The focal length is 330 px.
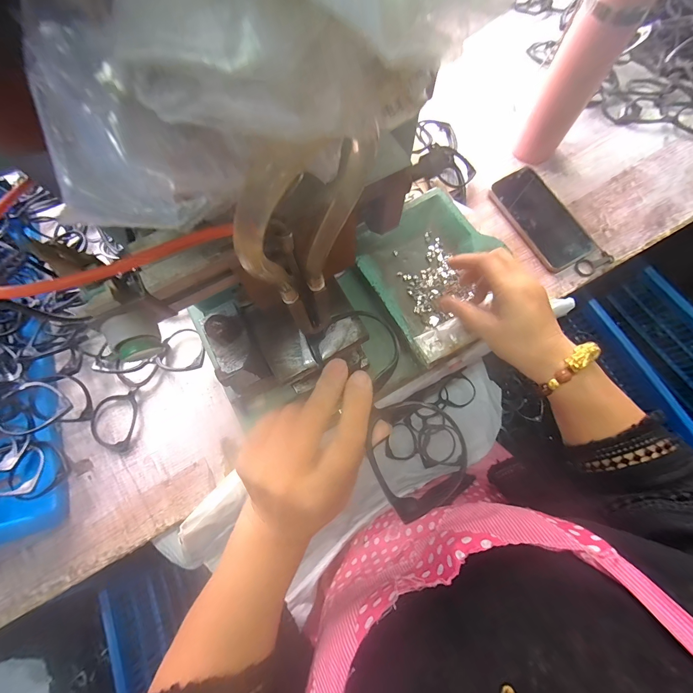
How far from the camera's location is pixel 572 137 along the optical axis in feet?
1.68

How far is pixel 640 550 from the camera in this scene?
210 millimetres

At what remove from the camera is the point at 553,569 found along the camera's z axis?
0.22 meters

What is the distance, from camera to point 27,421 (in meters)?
0.40

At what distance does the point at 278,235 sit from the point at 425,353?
0.839 ft

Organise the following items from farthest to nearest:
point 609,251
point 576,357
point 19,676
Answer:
point 19,676
point 609,251
point 576,357

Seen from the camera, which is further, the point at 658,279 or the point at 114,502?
the point at 658,279

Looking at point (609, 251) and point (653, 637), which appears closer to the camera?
point (653, 637)

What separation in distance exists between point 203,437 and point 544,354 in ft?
1.29

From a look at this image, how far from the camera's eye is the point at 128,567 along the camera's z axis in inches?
29.66

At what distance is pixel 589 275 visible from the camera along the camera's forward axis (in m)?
0.45

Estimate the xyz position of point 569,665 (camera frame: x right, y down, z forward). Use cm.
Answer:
(12.0, 17.1, 17.6)

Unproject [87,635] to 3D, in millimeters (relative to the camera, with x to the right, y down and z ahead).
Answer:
(-574, 641, 729)

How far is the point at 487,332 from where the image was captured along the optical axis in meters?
0.32

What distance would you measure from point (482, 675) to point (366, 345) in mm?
285

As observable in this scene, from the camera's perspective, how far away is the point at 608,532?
234mm

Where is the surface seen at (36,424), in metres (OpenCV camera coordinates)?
(-0.380, 0.096, 0.401)

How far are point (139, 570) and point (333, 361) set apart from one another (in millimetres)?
896

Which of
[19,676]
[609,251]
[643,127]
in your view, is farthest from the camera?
[19,676]

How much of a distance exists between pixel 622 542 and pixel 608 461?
3.68 inches

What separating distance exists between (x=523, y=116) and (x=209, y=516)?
2.254 feet

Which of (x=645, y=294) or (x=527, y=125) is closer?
(x=527, y=125)

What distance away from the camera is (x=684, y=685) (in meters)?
0.15
